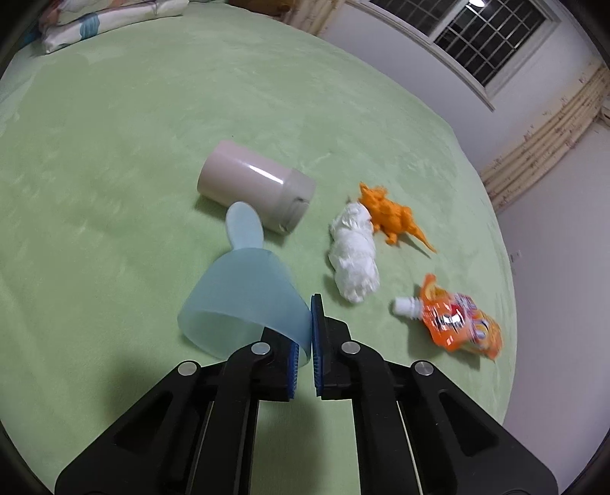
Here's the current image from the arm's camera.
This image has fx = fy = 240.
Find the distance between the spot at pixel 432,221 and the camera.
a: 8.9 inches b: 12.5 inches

b

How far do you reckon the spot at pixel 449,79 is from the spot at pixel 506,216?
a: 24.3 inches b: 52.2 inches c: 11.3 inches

b

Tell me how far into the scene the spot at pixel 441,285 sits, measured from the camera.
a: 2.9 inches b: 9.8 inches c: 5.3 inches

b

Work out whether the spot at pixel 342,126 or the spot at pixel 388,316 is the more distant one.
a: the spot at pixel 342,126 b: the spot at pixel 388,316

a

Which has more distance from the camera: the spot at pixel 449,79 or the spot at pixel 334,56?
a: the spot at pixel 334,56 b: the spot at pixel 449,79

b

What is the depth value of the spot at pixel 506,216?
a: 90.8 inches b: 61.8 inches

b

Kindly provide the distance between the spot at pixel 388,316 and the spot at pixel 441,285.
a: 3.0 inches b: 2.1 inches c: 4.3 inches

c

